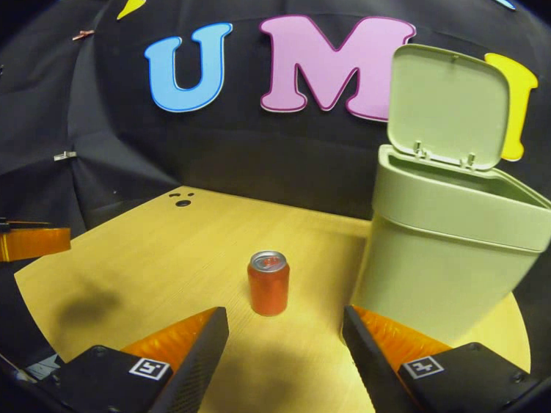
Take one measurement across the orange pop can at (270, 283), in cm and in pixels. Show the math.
Real size ≈ 5.6 cm
Edges: (249, 283), (287, 283)
Apparent size = 287 − 249 = 38 px
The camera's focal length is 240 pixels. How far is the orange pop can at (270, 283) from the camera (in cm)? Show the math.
Distance from the camera = focal length × real size ÷ apparent size = 240 × 5.6 ÷ 38 = 35.4 cm
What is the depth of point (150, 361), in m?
0.07
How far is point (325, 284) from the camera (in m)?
0.44
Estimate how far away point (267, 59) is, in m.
0.46
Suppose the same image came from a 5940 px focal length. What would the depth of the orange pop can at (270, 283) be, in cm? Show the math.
Distance from the camera = focal length × real size ÷ apparent size = 5940 × 5.6 ÷ 38 = 875.4 cm
